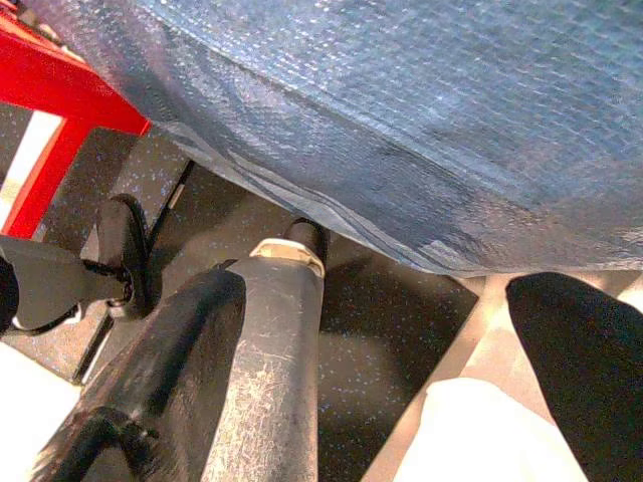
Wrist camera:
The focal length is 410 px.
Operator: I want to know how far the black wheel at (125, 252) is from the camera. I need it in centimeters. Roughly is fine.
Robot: 59 cm
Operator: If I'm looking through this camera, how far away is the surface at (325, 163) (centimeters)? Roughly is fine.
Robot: 16 cm
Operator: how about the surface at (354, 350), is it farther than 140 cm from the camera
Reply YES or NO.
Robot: NO
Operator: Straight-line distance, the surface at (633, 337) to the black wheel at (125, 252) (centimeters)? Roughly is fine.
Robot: 62 cm
